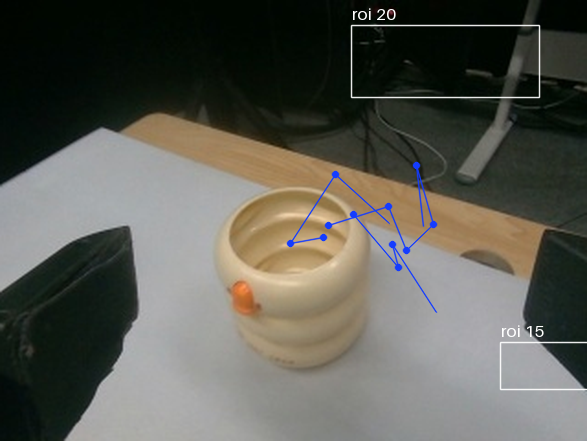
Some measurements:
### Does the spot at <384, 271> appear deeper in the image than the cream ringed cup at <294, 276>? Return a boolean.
True

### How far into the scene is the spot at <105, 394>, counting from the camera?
Roughly 11.4 inches.

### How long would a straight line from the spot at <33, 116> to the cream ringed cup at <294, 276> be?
Best guess: 28.0 inches.

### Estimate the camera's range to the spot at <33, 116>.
Around 28.1 inches.

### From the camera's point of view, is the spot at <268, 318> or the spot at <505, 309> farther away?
The spot at <505, 309> is the more distant one.

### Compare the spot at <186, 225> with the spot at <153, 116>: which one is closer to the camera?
The nearer one is the spot at <186, 225>.

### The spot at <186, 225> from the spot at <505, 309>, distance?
Best guess: 12.0 inches.

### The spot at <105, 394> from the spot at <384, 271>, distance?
Just about 9.5 inches.

